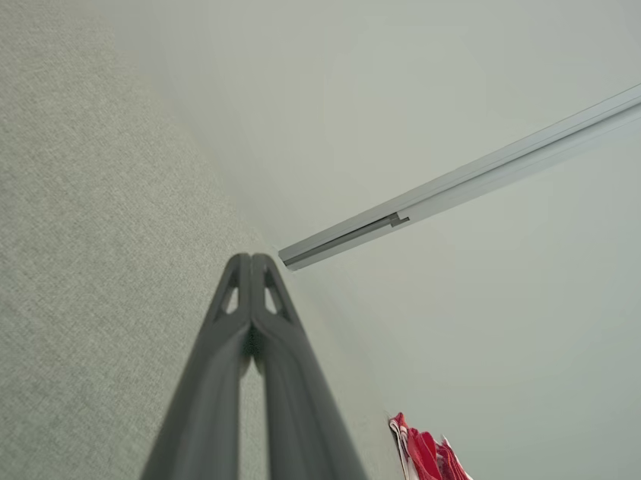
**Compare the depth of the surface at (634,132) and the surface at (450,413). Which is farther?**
The surface at (450,413)

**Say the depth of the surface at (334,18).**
588 mm

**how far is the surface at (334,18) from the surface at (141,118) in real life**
415 mm

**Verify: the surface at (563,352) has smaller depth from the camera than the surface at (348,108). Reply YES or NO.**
NO

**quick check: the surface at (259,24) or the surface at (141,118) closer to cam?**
The surface at (141,118)

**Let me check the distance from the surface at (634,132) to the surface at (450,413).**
723 mm

